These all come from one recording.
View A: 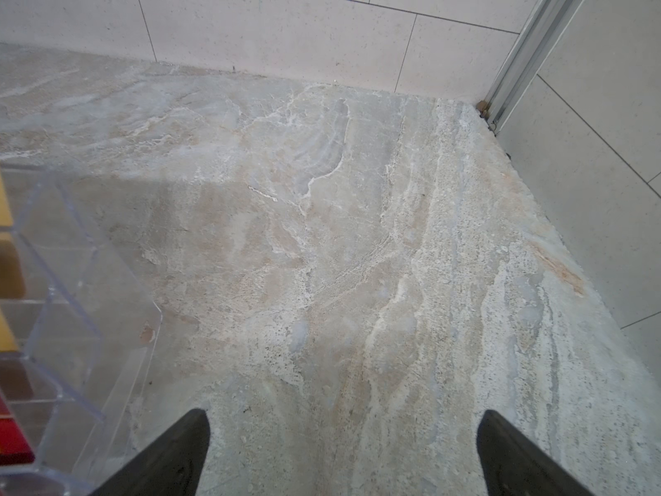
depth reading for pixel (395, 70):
400 millimetres.
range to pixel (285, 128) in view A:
303 millimetres.
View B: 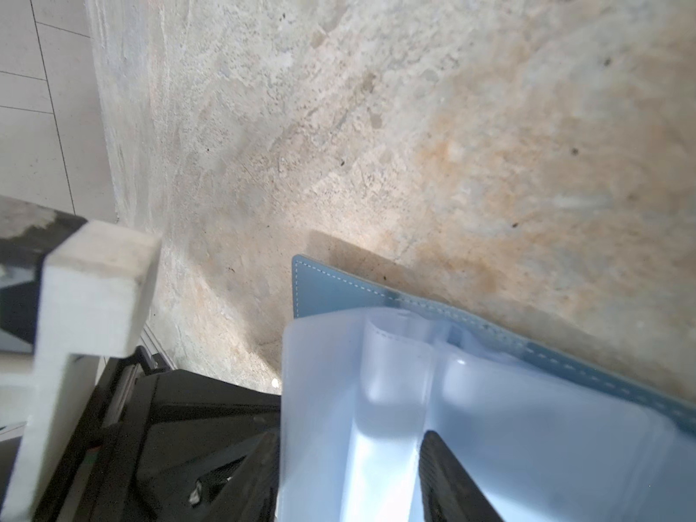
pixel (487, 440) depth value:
86 millimetres.
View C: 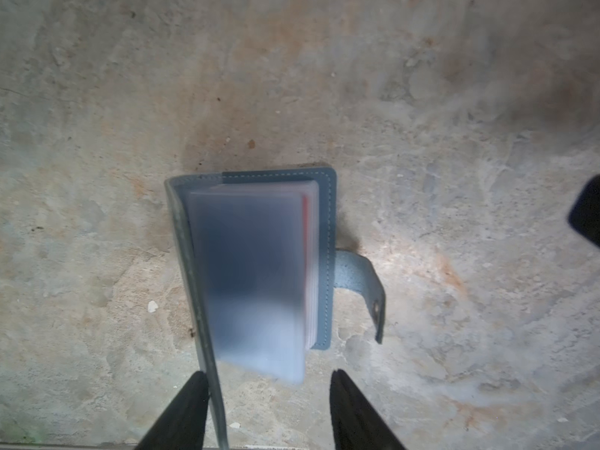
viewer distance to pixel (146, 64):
116 millimetres.
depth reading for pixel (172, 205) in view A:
220 millimetres.
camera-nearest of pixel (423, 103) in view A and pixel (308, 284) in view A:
Pixel (308, 284) in view A.
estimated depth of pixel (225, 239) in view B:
218 millimetres.
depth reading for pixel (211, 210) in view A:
222 millimetres.
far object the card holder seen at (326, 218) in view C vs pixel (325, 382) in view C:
Pixel (325, 382) in view C.
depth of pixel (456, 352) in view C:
162 millimetres.
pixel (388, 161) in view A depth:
298 millimetres.
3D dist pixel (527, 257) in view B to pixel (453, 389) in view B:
43 millimetres.
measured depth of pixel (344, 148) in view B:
129 millimetres.
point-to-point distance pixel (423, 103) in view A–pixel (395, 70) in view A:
62 millimetres.
